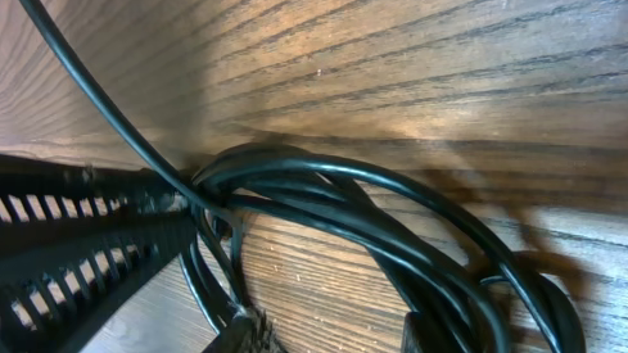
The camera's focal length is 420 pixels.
The camera is separated from the spot at pixel (531,180) by 96 millimetres.
The depth of the spot at pixel (16,22) is 258 millimetres.
Ranking the spot at pixel (55,181) and the spot at pixel (361,84) by depth, the farther comes out as the spot at pixel (55,181).
The 3D distance between the spot at pixel (55,181) and the spot at pixel (599,202) comes to 161 millimetres.
